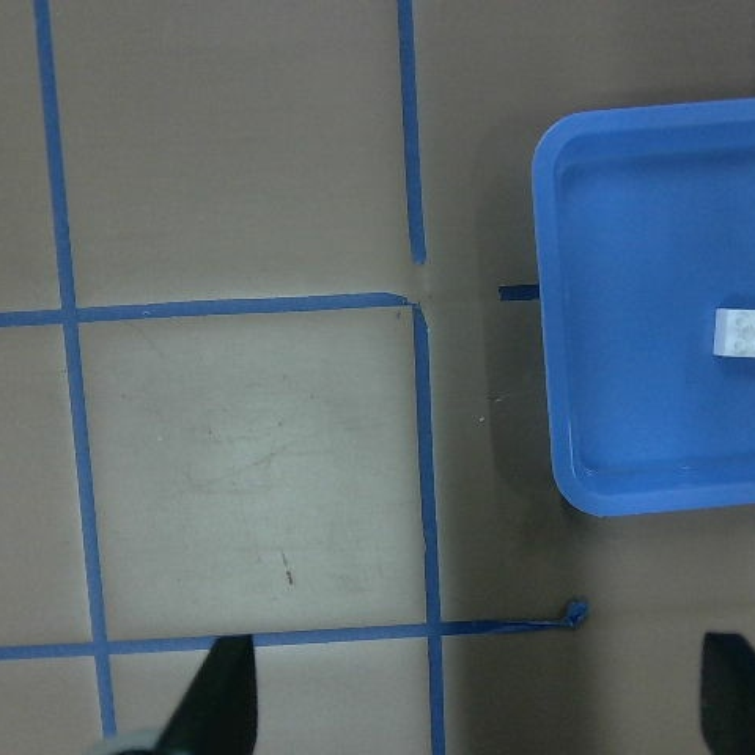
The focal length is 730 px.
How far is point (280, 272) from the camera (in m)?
0.50
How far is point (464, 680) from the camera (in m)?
0.53
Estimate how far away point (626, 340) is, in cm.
51.2
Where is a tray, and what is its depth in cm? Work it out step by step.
Pixel: (678, 211)
Edge pixels: (726, 102), (754, 500)
Size in the image = sqrt((754 - 726)^2 + (500 - 102)^2) = 399 px
Physical size ≈ 26.5 cm
Distance from the camera = focal length * physical size / size in the image = 730 * 26.5 / 399 = 48.5 cm
